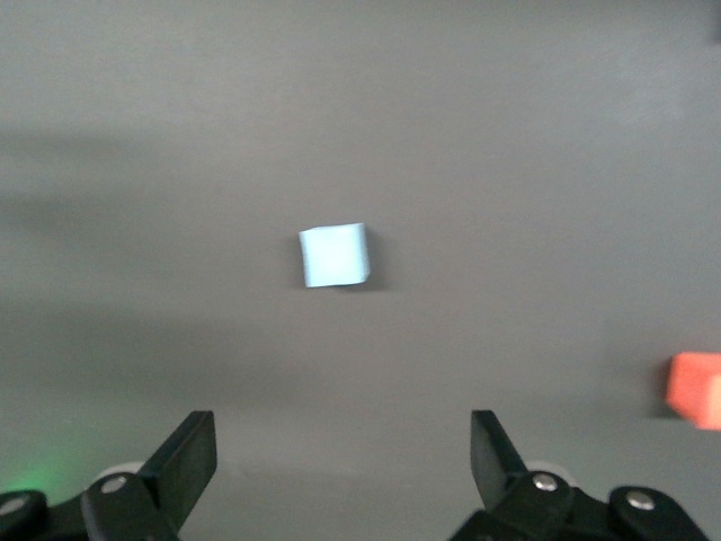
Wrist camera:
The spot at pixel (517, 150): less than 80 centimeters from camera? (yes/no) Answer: Yes.
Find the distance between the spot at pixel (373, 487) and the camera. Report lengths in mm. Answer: About 572 millimeters.
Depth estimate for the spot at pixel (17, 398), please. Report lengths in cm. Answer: About 59.8 centimeters.
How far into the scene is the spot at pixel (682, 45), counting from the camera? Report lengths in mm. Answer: About 454 millimeters.
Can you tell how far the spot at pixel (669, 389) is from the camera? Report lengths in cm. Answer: About 51.5 centimeters.
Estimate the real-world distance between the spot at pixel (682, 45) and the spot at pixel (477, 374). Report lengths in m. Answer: About 0.420 meters.
